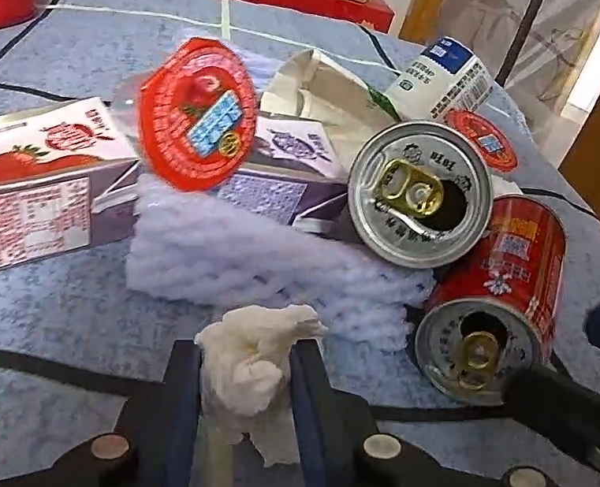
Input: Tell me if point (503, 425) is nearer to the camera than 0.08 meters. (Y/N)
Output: N.
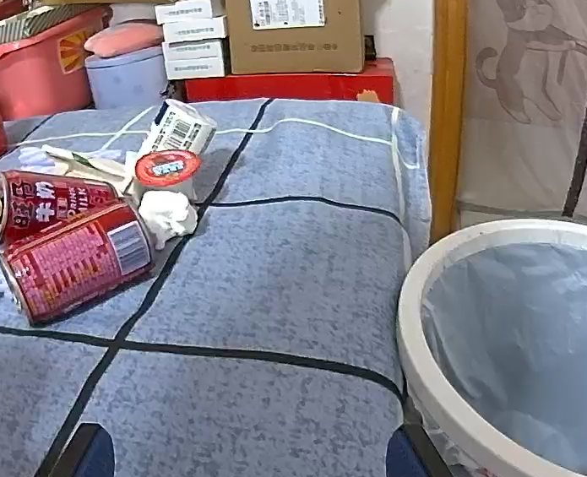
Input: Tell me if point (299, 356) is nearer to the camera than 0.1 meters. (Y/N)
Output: N.
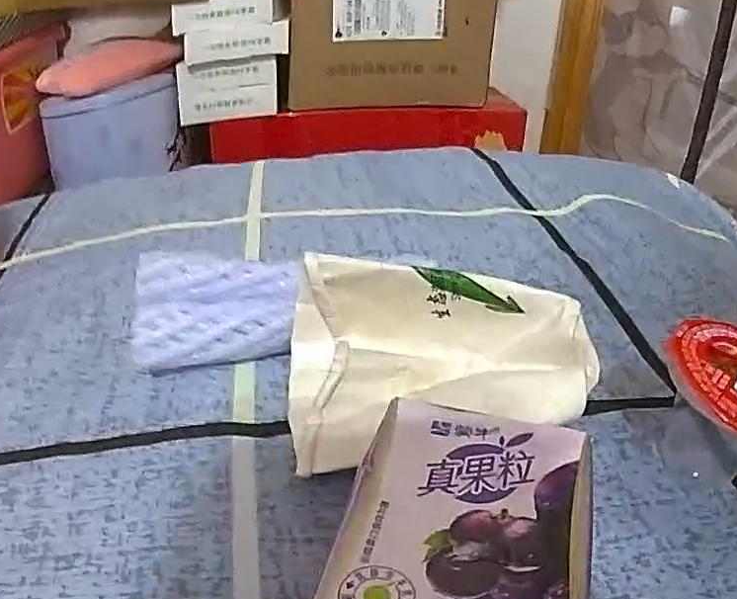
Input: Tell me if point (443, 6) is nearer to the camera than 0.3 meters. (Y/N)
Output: N.
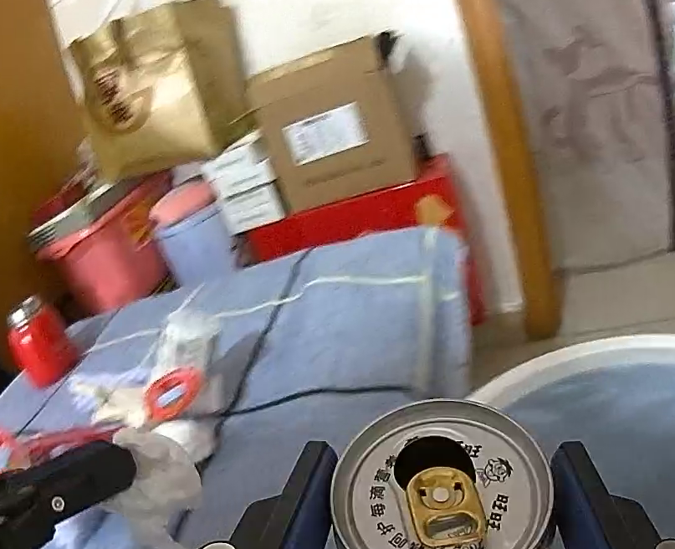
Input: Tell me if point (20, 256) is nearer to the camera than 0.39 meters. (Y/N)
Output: N.
